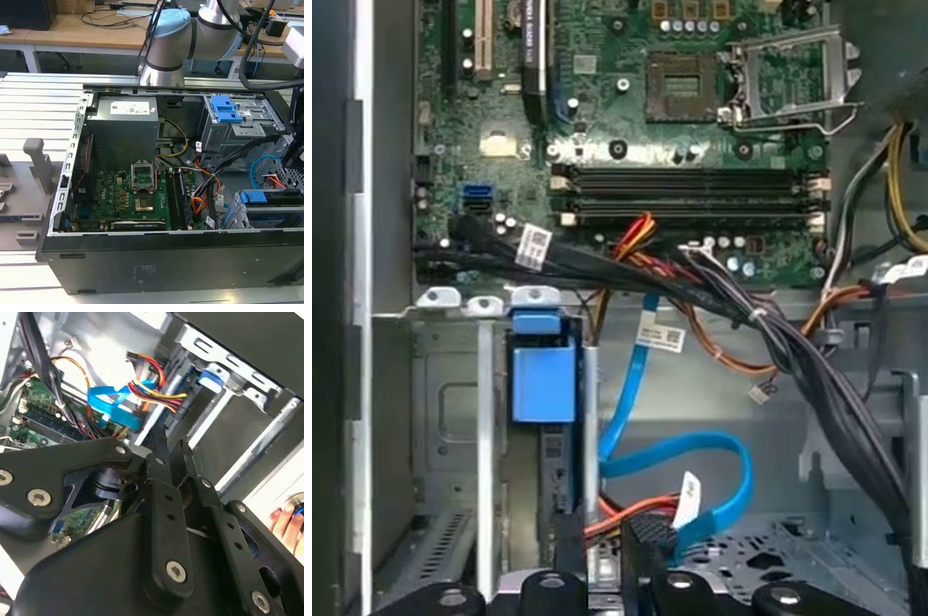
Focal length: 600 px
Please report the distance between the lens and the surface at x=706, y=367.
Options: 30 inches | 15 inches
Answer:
15 inches
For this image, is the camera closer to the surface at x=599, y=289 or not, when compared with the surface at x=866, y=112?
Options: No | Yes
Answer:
Yes
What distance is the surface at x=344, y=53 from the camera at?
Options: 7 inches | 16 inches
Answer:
7 inches
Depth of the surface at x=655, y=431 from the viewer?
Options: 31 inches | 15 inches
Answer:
15 inches
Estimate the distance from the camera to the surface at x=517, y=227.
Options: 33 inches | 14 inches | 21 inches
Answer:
14 inches
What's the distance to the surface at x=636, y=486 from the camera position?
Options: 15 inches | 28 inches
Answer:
15 inches
